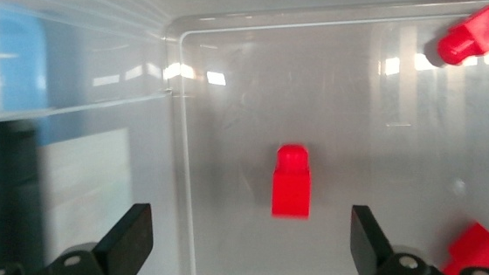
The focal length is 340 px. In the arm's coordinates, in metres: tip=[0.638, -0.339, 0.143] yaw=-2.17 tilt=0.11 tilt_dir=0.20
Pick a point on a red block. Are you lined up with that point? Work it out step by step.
Red block: pixel (292, 184)
Spot straight below the gripper: (272, 169)
Offset right in the image ≈ 0.017 m
Offset up in the image ≈ -0.010 m
Image right, in the arm's axes = (cos(yaw), sin(yaw)) = (cos(-2.17), sin(-2.17)) = (-0.564, -0.826)
Image up, in the arm's axes = (-sin(yaw), cos(yaw)) = (0.826, -0.564)
Move = offset right · image right + offset up · image up = 0.017 · (-0.564, -0.826) + (-0.010) · (0.826, -0.564) = (-0.018, -0.008) m
New position = tip + move = (0.638, -0.339) + (-0.018, -0.008) = (0.620, -0.347) m
Length of the move = √((-0.018)² + (-0.008)²) = 0.01970 m
Lined up (within 0.02 m)? 0.01970 < 0.02, so yes
